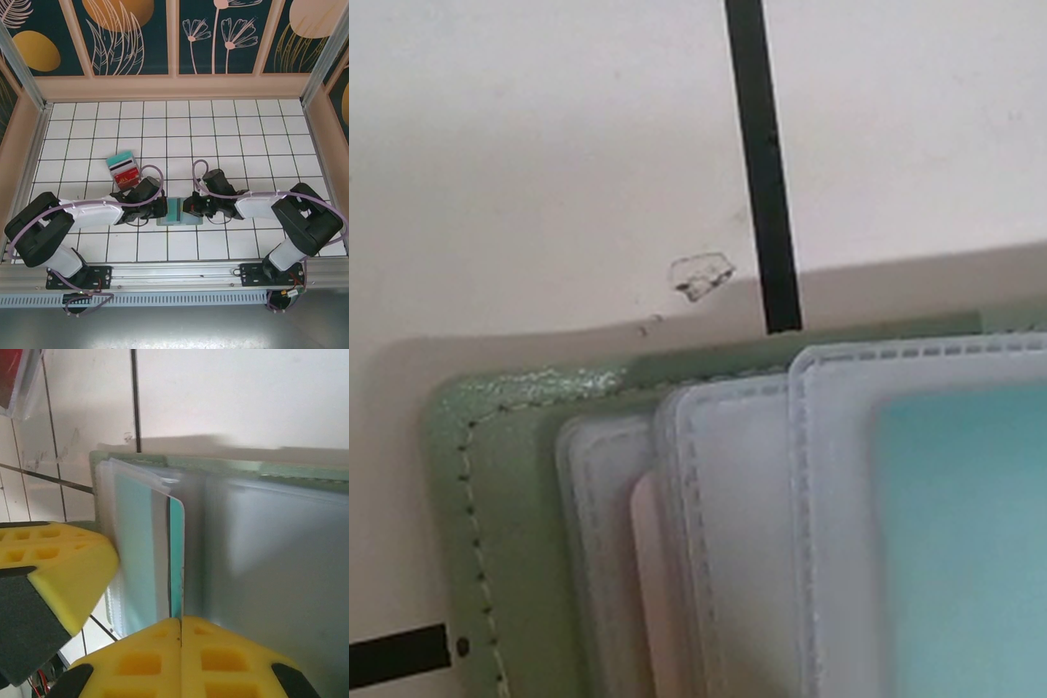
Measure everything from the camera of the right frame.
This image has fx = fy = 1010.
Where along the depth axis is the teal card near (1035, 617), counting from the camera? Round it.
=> That's 4 in.
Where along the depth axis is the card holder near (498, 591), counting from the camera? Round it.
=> That's 4 in.
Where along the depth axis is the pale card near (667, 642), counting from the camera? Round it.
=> That's 4 in.
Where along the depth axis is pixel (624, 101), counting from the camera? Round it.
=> That's 4 in.
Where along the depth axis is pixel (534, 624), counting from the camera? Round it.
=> That's 4 in.
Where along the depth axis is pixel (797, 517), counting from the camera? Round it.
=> That's 4 in.
